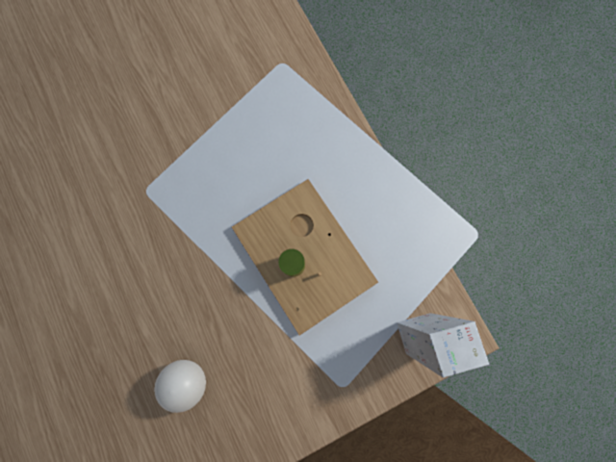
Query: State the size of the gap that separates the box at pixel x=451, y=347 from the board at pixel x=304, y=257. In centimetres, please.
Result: 6.5
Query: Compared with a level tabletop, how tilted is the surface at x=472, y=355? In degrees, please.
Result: 0
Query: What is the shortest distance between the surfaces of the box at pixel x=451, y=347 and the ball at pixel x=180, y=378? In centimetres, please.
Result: 28.8
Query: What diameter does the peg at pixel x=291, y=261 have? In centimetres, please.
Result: 3.6
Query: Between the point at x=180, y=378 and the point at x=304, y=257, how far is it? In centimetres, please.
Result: 23.5
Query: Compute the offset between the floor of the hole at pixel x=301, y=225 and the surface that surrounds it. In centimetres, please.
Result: 1.0
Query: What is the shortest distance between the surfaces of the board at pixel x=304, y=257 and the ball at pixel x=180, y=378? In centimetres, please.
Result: 14.0
